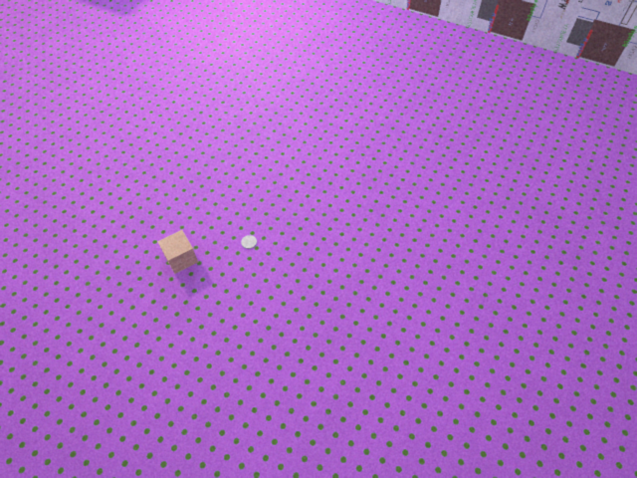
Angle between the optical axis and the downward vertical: 34°
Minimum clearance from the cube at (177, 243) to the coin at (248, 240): 7.2 cm
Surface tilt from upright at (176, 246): 90°
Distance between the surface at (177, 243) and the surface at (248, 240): 11.1 cm
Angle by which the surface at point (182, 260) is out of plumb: 1°
